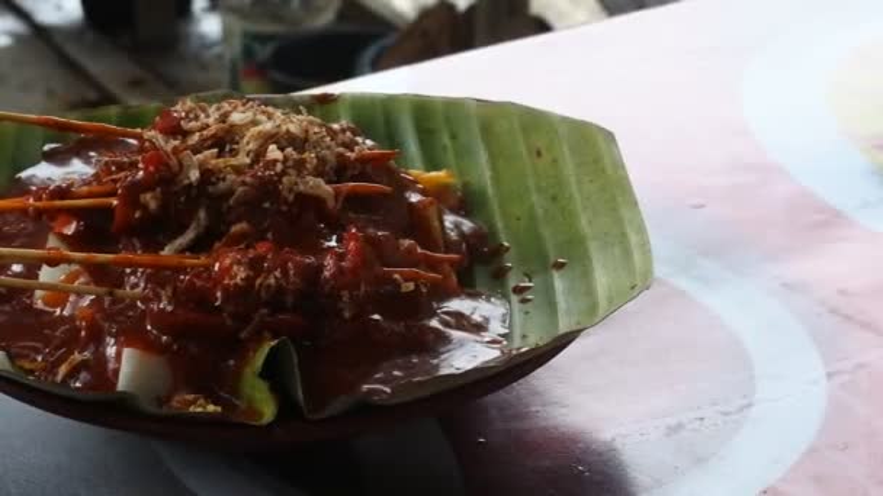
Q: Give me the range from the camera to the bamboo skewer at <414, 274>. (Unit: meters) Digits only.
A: 0.562
